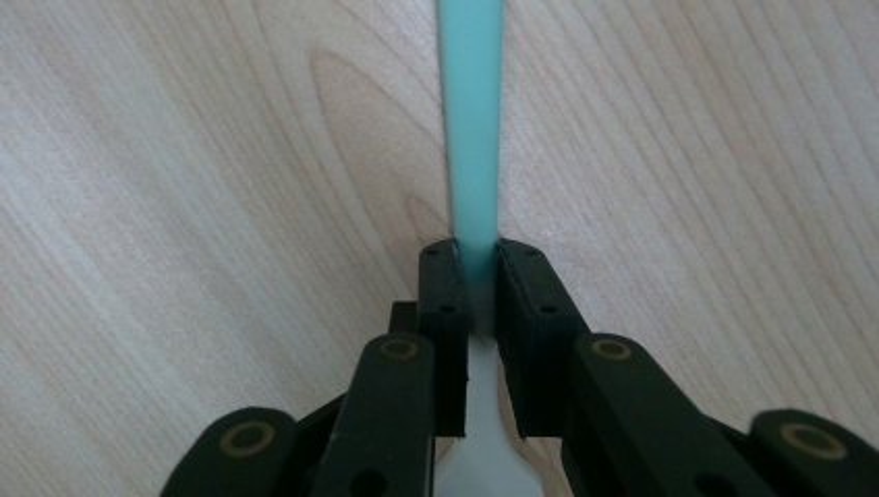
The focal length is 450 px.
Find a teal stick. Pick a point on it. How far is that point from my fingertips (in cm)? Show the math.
Where the fingertips would meet: at (474, 274), depth ~ 11.2 cm
Teal stick: at (479, 106), depth ~ 10.2 cm
Ahead = object depth - fingertip depth = 10.2 - 11.2 = -1.0 cm
Right of the fingertips ~ 0.0 cm
Down from the fingertips ~ -3.9 cm
Distance = sqrt(ahead**2 + right**2 + down**2) = sqrt((-1.0)**2 + 0.0**2 + (-3.9)**2) = 4.0 cm
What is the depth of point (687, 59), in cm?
10.7
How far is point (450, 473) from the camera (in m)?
0.104
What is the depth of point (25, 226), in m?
0.103
